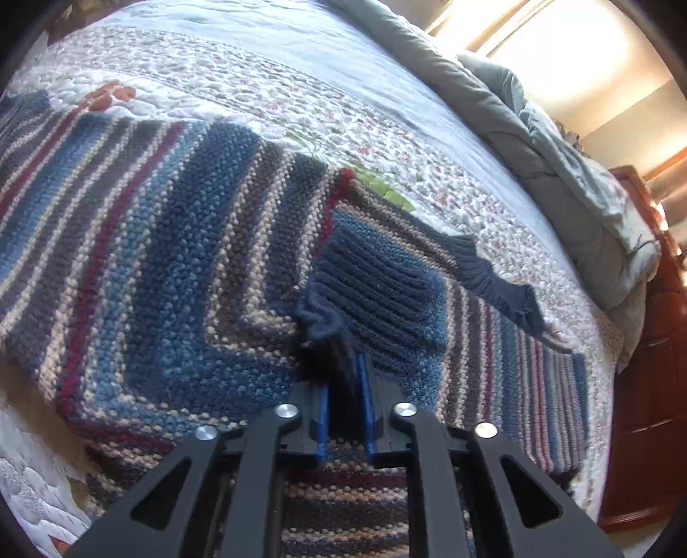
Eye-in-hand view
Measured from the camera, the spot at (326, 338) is 10.4 cm away.
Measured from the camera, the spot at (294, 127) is 19.8 cm away.
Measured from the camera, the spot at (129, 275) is 7.9 cm away.
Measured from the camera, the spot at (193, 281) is 9.7 cm away.
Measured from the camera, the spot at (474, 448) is 6.1 cm away.
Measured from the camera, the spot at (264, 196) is 13.3 cm away.
